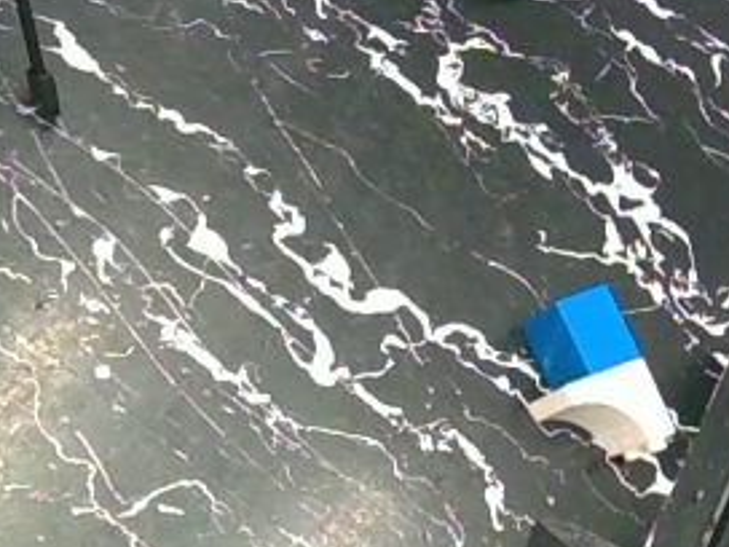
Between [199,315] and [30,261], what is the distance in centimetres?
7.7

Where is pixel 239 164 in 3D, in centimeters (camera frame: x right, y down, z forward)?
(-6.0, -5.0, 50.2)

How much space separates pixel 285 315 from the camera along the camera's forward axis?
48.1cm

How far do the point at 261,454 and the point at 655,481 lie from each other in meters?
0.20

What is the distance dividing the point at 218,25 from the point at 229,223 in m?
0.11

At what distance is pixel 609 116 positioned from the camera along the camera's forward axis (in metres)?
0.61

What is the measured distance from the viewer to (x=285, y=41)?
54.0 centimetres

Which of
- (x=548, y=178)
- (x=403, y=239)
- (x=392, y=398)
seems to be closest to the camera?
(x=392, y=398)

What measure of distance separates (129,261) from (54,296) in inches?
1.49

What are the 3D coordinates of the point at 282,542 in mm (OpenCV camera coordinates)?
(-35, 115, 438)

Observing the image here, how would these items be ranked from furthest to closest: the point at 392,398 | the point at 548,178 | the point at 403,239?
the point at 548,178 > the point at 403,239 > the point at 392,398

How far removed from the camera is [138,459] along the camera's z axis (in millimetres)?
426

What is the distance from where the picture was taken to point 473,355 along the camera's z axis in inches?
20.24

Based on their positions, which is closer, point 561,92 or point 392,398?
point 392,398

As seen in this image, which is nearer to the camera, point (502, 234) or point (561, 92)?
point (502, 234)

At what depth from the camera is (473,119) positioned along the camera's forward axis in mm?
570

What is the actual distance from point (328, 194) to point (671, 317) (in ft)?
0.64

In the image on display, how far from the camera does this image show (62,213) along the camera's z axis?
0.46 m

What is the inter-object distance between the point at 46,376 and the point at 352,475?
141mm

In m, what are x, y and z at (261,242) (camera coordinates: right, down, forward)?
(-0.049, -0.013, 0.491)

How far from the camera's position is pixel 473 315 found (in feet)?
1.72

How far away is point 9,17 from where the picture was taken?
0.48 metres
